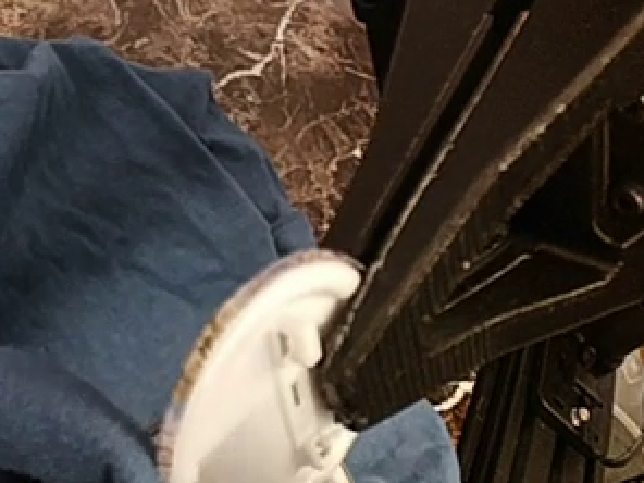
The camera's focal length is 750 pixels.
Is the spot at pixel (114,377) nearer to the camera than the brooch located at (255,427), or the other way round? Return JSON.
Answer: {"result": "brooch located at (255,427)"}
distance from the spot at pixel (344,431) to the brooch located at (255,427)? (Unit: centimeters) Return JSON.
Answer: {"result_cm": 1.9}
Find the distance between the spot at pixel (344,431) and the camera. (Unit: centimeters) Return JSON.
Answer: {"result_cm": 10.7}
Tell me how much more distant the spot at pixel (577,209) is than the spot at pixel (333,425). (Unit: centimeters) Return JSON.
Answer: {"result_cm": 2.9}
